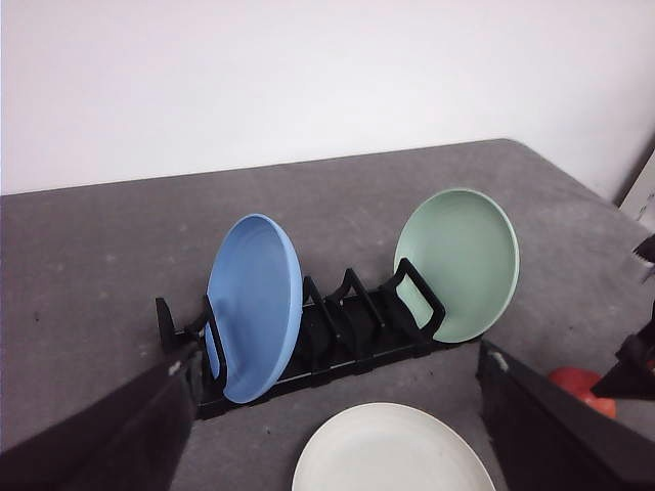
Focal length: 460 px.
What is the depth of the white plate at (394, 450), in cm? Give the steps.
Real size: about 17.6 cm
Edge pixels: (305, 446), (469, 446)
Size in the image = 469 - 305 = 164 px
Depth = focal length * real size / size in the image = 460 * 17.6 / 164 = 49.4 cm
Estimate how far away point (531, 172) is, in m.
1.055
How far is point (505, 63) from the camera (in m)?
1.007
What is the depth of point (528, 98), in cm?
110.4
